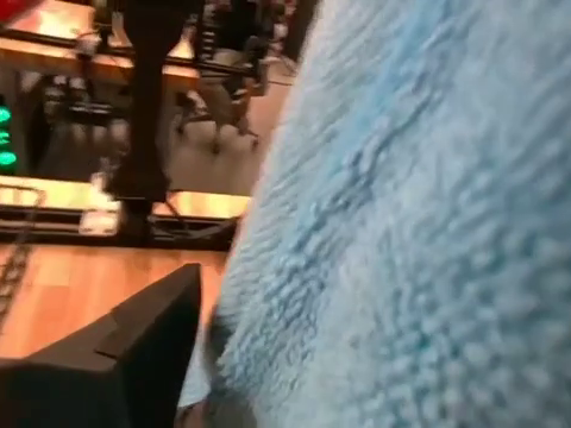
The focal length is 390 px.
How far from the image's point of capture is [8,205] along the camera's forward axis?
59.4 cm

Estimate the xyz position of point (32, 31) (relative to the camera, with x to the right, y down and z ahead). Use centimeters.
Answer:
(-97.8, -70.7, 142.3)

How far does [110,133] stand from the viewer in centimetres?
254.8

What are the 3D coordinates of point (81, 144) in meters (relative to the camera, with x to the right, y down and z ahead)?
(-1.281, -0.436, 2.336)

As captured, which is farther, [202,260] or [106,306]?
[202,260]

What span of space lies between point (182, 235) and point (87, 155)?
6.446 feet

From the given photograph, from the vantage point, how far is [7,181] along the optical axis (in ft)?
2.163

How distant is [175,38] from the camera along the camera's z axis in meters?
0.428

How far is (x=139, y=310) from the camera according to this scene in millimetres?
73

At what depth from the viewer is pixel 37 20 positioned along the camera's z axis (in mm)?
1564

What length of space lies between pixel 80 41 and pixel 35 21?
30.9cm

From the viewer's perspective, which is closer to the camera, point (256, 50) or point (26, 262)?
point (26, 262)

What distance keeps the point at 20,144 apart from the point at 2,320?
1464mm

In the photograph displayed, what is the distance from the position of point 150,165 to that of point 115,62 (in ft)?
3.579

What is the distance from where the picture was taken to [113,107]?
2.268m

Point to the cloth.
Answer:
[439, 214]

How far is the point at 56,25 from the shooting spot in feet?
5.185

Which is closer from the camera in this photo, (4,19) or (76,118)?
(4,19)
